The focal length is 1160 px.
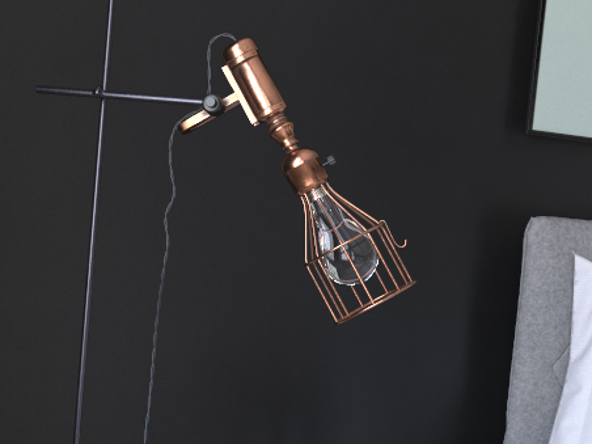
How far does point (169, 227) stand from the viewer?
9.51 ft

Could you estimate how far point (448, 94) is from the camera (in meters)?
3.19

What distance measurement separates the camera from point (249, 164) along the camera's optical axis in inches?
117

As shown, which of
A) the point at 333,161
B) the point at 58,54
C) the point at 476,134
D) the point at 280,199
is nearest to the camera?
the point at 333,161

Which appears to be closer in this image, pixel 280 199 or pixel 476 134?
pixel 280 199

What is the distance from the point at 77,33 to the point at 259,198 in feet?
2.00

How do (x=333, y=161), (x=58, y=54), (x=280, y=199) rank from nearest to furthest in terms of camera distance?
(x=333, y=161)
(x=58, y=54)
(x=280, y=199)

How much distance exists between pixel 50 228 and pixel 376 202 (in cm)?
88

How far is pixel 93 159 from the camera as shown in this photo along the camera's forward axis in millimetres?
2821

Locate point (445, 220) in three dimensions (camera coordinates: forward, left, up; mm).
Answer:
(3206, -409, 2)

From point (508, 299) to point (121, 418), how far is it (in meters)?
1.15

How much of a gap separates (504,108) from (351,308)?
0.71 m

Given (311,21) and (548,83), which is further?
(548,83)

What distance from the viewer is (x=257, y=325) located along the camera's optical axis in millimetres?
3000

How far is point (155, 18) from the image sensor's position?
2870 millimetres

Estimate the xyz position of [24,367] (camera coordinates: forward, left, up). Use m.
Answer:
(2.77, 0.66, -0.35)

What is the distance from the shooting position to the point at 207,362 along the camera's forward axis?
295 cm

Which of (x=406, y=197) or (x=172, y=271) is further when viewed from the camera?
(x=406, y=197)

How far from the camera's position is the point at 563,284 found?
10.4 feet

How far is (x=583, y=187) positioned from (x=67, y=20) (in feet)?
5.04

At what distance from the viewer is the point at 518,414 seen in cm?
315

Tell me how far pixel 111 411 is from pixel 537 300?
1.18m

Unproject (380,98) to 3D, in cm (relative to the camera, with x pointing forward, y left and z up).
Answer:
(312, -22, 32)
